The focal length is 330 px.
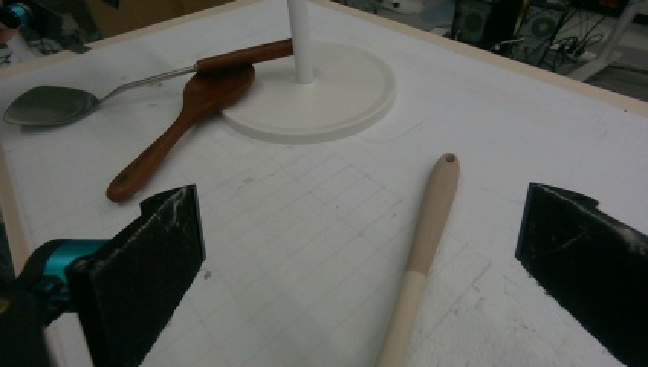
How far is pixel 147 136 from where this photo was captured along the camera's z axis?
1.128 ft

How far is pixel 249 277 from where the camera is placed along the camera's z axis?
22.5 cm

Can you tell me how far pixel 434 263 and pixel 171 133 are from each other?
0.257m

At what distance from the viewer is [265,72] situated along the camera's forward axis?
1.339 ft

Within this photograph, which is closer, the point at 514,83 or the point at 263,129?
the point at 263,129

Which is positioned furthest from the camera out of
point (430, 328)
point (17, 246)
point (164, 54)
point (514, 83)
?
point (164, 54)

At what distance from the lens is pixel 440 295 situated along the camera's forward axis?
0.210 metres

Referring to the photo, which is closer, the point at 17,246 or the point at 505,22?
the point at 17,246

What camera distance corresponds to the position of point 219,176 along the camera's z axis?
0.297 metres

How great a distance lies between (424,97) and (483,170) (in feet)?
0.406

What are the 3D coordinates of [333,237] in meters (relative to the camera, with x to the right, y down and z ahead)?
(0.007, 0.041, 0.245)

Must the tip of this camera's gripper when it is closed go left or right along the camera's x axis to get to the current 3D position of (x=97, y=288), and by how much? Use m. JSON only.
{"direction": "left", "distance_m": 0.044}

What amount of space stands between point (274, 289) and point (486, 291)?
13.7 centimetres

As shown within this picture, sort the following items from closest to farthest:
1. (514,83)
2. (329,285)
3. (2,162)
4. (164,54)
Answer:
(329,285) → (2,162) → (514,83) → (164,54)

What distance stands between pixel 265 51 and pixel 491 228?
0.289 m

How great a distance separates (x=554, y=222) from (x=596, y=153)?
29.3 cm

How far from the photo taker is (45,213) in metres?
0.275

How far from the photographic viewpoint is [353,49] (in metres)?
0.440

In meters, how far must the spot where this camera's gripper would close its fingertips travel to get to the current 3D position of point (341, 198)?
0.160

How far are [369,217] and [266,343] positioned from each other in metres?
0.114

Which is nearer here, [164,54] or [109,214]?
[109,214]

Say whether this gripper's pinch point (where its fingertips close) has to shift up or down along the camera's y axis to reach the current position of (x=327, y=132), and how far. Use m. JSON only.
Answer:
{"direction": "up", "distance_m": 0.055}

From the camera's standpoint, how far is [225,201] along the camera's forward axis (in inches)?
10.86

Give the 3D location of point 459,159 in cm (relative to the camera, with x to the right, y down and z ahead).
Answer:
(12.1, -2.0, 29.8)

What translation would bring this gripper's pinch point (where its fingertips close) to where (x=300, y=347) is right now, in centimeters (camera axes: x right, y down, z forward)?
(-2.3, 8.9, 8.0)

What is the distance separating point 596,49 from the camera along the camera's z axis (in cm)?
171.2

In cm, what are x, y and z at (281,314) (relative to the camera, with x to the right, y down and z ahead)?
(-2.6, 8.2, 20.7)
